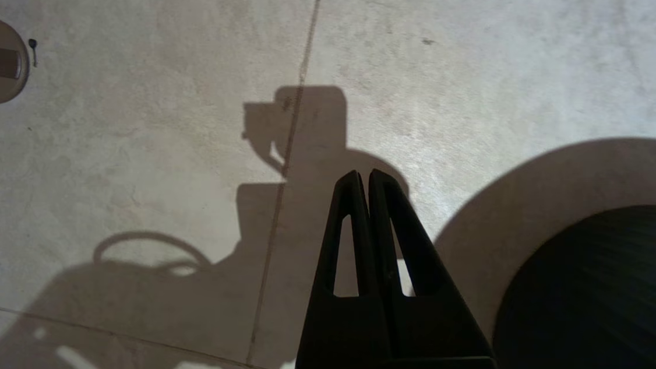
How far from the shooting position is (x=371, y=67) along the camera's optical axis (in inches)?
10.05

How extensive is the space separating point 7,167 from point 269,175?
7.66 inches

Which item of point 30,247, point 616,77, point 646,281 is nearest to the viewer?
point 646,281

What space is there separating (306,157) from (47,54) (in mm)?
196

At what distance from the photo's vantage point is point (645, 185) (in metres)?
0.249

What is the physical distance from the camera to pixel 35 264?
0.932 feet

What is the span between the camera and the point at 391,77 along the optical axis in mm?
255

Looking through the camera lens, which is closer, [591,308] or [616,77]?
[591,308]

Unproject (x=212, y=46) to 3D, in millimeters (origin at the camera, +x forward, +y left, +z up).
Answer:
(261, 78, 93)

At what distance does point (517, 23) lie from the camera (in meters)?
0.246

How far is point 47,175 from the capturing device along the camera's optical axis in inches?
10.92

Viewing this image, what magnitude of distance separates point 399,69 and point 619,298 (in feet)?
0.584

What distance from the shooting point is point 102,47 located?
0.267 meters

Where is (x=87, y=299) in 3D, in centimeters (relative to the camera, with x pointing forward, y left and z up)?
(28.4, 18.3, -8.8)

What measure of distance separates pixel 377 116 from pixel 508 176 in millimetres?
98

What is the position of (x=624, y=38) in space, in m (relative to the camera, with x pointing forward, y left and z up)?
(0.242, -0.190, 0.094)

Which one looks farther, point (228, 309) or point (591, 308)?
point (228, 309)

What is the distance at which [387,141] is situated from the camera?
0.258m

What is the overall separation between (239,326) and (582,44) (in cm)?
30.4

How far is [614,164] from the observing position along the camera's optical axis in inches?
9.80

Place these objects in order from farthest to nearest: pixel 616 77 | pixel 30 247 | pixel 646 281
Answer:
pixel 30 247, pixel 616 77, pixel 646 281

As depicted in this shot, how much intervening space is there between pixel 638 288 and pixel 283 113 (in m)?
0.221
